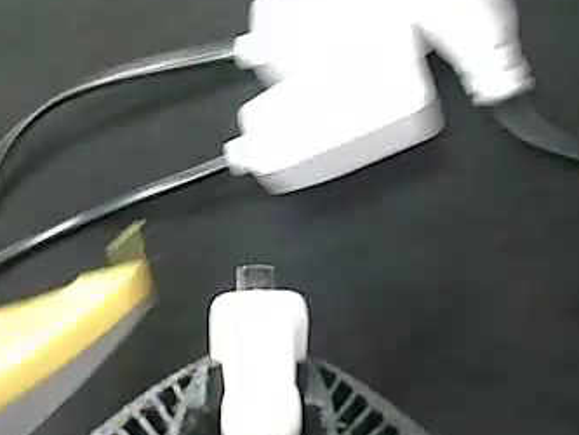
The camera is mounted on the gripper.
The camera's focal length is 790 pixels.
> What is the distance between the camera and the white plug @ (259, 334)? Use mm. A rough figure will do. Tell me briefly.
Around 130 mm.
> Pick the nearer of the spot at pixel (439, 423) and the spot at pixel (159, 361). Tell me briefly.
the spot at pixel (439, 423)
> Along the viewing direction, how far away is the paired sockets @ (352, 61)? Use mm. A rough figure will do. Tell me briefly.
It's 233 mm away.
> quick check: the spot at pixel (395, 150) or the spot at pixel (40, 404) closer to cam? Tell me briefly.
Closer: the spot at pixel (40, 404)
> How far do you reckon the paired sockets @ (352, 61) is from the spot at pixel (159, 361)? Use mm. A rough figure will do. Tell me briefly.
Roughly 107 mm.
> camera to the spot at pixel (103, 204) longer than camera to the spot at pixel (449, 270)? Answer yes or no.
yes
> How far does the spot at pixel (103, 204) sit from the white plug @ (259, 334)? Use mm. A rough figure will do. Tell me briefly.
I'd say 154 mm.
